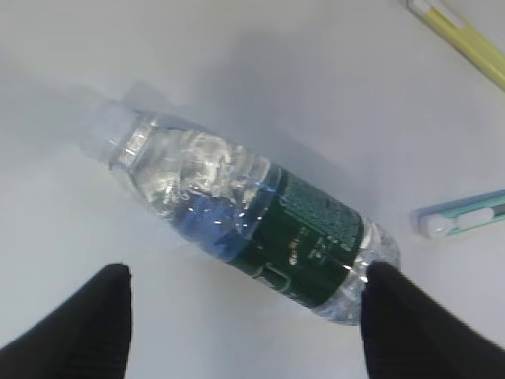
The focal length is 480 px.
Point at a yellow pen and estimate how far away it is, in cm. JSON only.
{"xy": [457, 32], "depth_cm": 31.4}
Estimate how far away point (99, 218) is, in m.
0.279
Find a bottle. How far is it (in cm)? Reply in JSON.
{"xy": [231, 200], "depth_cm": 24.1}
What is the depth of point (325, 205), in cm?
25.3
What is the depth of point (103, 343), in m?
0.097
